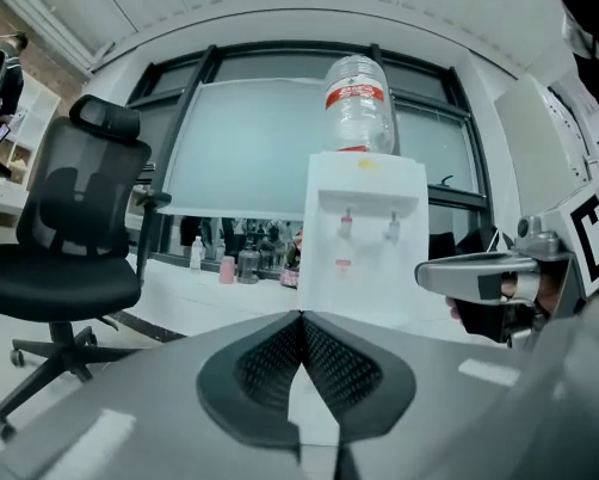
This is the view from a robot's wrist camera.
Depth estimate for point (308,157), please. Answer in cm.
About 115.1 centimetres
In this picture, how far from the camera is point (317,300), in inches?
About 16.2 inches
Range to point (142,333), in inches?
About 30.9 inches
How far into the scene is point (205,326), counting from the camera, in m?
About 0.777 metres
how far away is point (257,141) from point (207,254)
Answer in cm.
About 90.4 centimetres
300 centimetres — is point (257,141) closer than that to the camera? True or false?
True
